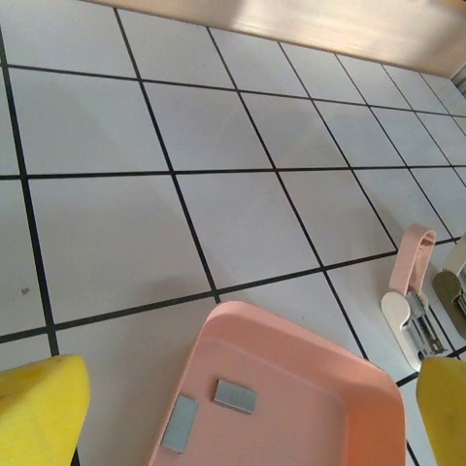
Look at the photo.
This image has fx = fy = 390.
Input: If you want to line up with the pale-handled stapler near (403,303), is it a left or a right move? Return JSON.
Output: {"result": "right"}
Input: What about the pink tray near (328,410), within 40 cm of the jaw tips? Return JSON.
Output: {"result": true}
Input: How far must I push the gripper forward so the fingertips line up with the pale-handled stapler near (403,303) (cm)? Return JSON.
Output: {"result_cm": 17.6}
